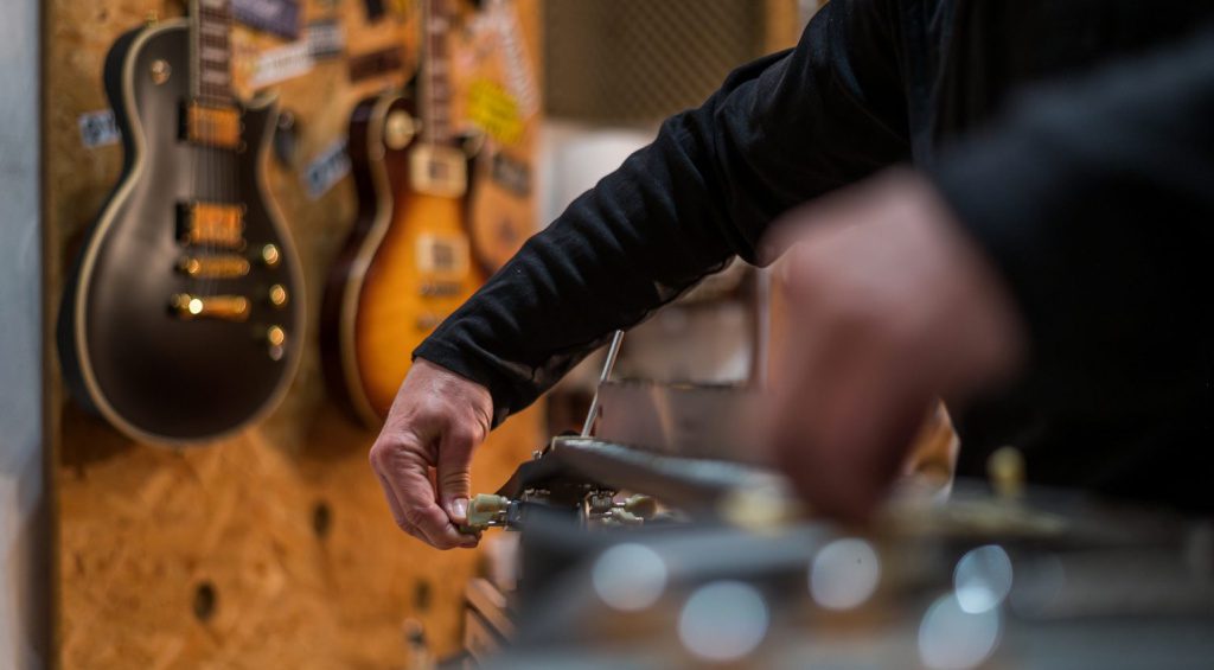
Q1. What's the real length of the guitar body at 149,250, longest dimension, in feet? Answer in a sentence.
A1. That's around 1.5 feet.

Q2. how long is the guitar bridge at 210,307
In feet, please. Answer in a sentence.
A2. I'd say 0.3 feet.

